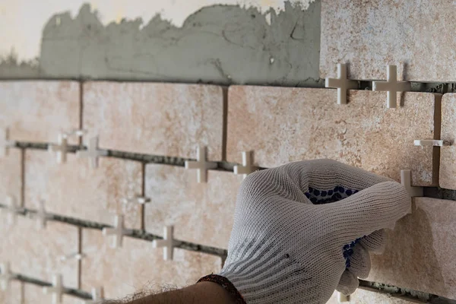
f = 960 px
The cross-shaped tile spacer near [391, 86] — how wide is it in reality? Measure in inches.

around 1.3 inches

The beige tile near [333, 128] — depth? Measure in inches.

around 35.7 inches

